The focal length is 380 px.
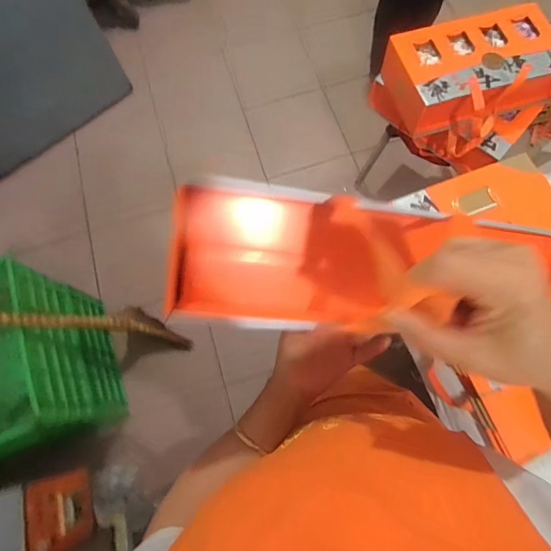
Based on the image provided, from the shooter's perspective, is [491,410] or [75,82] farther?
[75,82]

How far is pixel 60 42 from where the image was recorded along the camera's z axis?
1566mm

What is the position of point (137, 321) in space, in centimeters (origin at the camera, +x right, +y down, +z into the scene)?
(-48.3, 16.3, 135.9)

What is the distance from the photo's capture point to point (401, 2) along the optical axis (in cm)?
138.1

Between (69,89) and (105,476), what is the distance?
154.7 cm

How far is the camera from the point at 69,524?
0.77 metres

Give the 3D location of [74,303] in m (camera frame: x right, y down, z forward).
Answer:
(-0.680, 0.097, 1.323)

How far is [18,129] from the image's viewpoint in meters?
1.68

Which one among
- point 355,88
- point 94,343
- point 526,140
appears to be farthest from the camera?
point 355,88

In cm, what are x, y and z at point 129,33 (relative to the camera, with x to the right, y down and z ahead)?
(-75.5, -125.7, 201.8)

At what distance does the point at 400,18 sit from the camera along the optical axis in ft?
4.66

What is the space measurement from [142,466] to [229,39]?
6.405 feet

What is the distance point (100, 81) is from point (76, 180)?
1.520ft

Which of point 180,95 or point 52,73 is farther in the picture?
point 180,95

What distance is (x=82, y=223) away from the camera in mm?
1734

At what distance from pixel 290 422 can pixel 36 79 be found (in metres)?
1.80

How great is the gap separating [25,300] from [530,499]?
121.7cm

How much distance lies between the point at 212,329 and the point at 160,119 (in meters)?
1.04

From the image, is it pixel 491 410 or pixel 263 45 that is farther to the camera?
pixel 263 45

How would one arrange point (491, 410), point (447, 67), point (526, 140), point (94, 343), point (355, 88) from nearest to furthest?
point (491, 410)
point (447, 67)
point (94, 343)
point (526, 140)
point (355, 88)

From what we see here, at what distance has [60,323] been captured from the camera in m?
1.09

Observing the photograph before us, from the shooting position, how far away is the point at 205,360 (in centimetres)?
143.1

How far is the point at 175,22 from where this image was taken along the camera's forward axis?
6.607 feet
